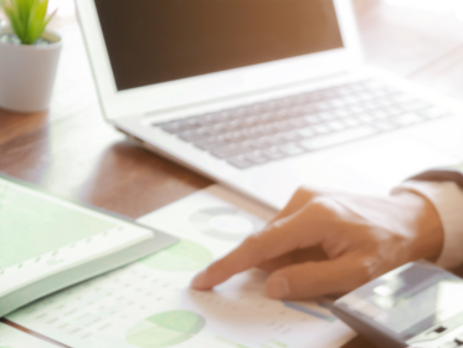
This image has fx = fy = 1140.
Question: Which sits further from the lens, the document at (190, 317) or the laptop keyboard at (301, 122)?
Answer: the laptop keyboard

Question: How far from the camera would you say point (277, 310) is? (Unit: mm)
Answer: 777 mm

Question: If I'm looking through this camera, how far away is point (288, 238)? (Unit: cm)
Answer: 79.1 cm

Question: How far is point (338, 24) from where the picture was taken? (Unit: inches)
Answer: 44.0 in

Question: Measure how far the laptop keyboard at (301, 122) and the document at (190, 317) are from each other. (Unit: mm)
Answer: 310 mm

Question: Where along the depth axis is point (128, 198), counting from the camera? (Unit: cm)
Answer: 87.9 cm

